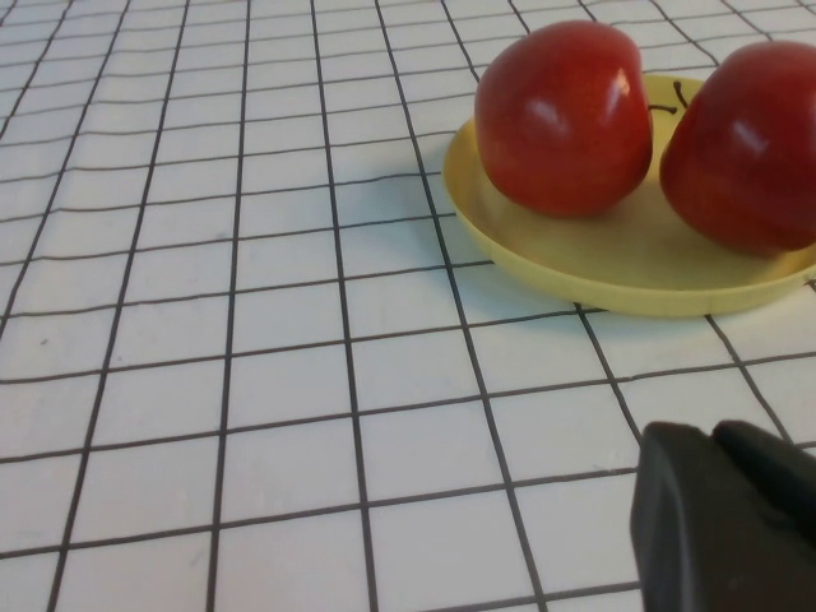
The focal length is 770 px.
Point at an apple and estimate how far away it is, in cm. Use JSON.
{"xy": [562, 120], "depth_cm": 30.9}
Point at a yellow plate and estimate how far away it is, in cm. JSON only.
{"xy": [633, 260], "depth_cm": 33.3}
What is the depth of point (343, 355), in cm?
30.4
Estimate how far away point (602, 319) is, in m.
0.309
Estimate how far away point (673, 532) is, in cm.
8.3
